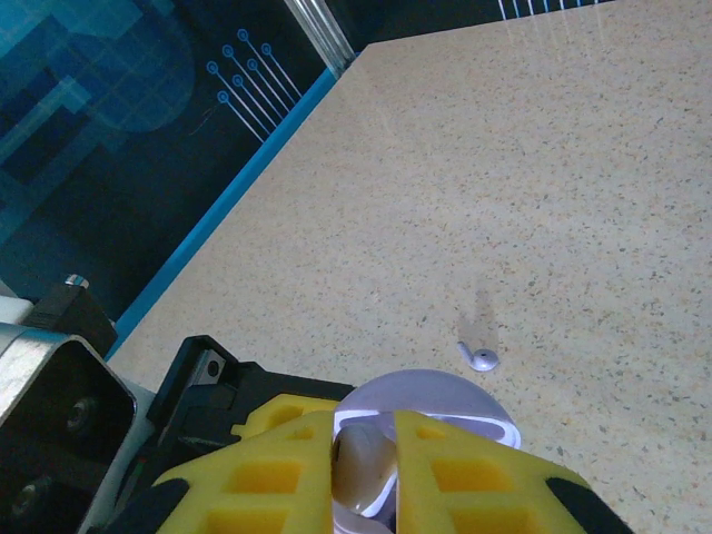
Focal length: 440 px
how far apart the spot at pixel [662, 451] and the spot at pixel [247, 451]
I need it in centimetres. 24.2
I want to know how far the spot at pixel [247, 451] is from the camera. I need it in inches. 2.8
